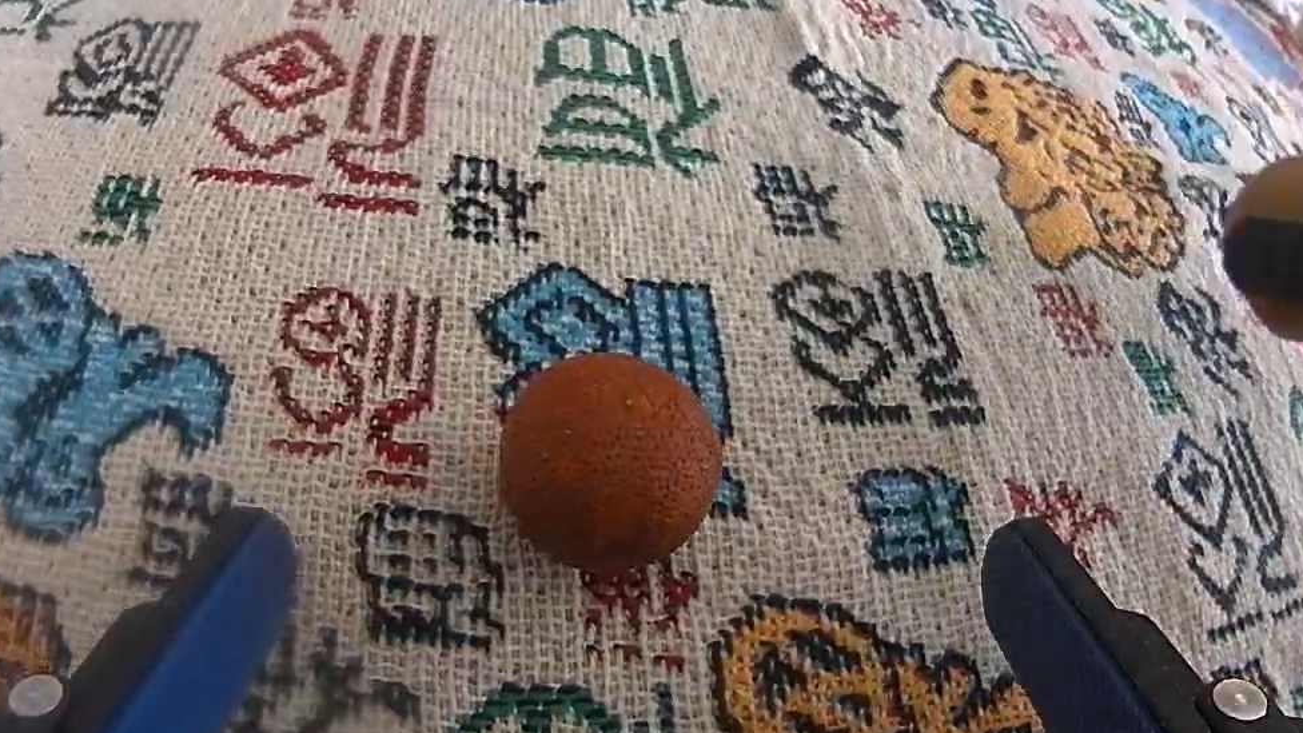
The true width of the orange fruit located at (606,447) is 3.0 cm.
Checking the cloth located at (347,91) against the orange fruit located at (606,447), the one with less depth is the orange fruit.
